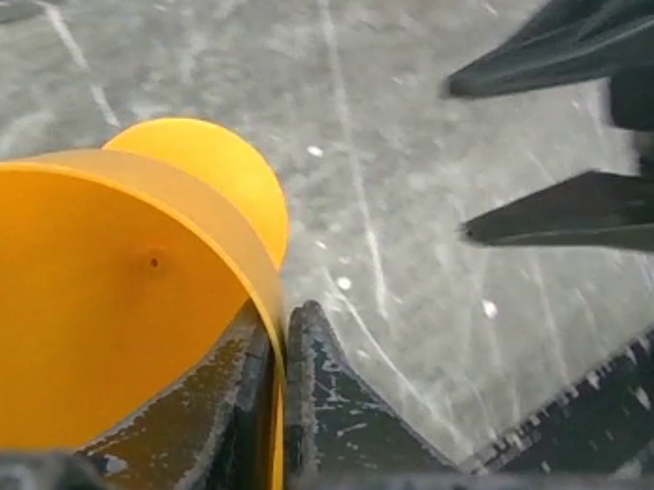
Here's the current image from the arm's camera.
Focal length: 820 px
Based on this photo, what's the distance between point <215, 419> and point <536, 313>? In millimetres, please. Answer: approximately 508 millimetres
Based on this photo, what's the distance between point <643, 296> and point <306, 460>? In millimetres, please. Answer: approximately 587 millimetres
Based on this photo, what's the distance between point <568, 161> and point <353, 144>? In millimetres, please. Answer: approximately 184 millimetres
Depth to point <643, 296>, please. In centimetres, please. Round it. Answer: approximately 61 centimetres
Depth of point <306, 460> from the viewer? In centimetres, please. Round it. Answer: approximately 8 centimetres
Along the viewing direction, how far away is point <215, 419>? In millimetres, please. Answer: approximately 87 millimetres
